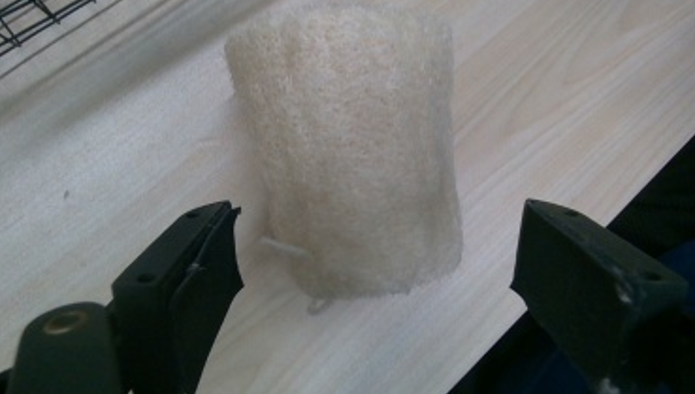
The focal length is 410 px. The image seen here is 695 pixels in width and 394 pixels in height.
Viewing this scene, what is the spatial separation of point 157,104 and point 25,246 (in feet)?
0.21

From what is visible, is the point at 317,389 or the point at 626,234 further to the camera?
the point at 626,234

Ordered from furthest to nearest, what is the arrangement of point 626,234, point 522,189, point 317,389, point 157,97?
1. point 626,234
2. point 522,189
3. point 317,389
4. point 157,97

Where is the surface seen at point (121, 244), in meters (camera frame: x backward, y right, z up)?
(-0.140, -0.079, -0.016)

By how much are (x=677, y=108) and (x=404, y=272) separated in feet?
0.66

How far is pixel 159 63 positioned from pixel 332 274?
9.7 cm

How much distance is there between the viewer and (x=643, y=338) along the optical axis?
0.221ft

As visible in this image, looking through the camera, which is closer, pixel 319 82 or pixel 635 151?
pixel 319 82

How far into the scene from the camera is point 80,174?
135 mm

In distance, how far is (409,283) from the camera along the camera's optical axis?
0.11 meters

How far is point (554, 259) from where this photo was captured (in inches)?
3.34

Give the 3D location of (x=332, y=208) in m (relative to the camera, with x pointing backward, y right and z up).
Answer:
(-0.103, -0.004, -0.003)

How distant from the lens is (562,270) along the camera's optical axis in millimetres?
83

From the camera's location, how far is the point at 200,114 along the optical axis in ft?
0.48

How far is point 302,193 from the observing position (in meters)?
0.10

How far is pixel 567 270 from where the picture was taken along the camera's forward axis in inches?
3.19

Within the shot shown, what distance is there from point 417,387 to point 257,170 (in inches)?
4.56

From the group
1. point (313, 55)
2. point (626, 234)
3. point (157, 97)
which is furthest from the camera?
point (626, 234)

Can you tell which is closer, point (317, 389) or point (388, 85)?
point (388, 85)

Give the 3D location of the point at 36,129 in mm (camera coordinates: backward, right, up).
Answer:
(-131, -102, 22)

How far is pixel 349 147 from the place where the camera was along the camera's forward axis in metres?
0.10

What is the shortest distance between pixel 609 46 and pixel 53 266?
255 mm

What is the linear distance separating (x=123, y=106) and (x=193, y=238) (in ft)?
0.28
